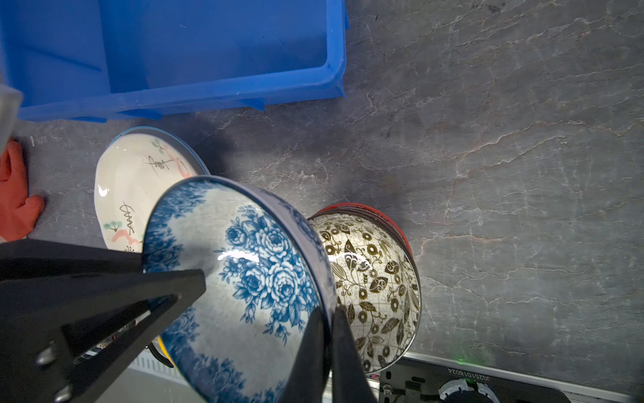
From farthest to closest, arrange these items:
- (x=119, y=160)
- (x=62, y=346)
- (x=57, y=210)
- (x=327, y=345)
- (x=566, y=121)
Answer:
(x=57, y=210) > (x=119, y=160) > (x=566, y=121) > (x=62, y=346) > (x=327, y=345)

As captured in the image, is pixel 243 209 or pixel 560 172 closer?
pixel 243 209

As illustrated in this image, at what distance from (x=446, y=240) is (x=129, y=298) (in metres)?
0.270

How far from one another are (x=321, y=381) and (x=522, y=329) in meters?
0.297

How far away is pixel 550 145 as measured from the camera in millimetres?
219

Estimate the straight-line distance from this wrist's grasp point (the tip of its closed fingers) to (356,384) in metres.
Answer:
0.036

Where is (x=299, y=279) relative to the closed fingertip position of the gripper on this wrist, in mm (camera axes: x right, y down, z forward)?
(-15, -1, 47)

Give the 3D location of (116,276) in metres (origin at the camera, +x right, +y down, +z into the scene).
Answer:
(-0.101, 0.037, 0.109)

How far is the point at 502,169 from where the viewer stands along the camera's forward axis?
0.757 ft

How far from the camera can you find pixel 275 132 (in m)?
0.280

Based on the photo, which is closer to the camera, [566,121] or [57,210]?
[566,121]

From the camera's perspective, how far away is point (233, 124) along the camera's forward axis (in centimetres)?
29.1

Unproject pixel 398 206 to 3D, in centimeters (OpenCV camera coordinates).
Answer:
(8.3, 1.3, 25.9)

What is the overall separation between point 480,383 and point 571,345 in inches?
3.94

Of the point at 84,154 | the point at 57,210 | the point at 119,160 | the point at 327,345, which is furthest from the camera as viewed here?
the point at 57,210

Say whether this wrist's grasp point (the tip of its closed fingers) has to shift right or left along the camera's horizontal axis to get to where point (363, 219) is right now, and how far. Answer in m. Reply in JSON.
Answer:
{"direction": "right", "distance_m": 0.032}

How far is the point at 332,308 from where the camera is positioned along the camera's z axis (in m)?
0.087

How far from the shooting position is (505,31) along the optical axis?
215mm

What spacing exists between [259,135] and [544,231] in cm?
32.7

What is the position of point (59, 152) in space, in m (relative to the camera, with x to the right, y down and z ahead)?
(-0.435, -0.064, 0.371)

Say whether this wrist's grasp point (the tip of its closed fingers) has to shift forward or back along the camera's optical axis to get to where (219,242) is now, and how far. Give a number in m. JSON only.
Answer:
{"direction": "forward", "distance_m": 0.052}

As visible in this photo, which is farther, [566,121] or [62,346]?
[566,121]

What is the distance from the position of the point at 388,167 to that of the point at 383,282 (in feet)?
0.380

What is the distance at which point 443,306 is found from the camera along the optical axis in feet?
0.862

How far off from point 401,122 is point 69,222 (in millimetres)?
553

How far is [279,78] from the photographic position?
0.171 m

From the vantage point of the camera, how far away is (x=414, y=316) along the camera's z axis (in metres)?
0.160
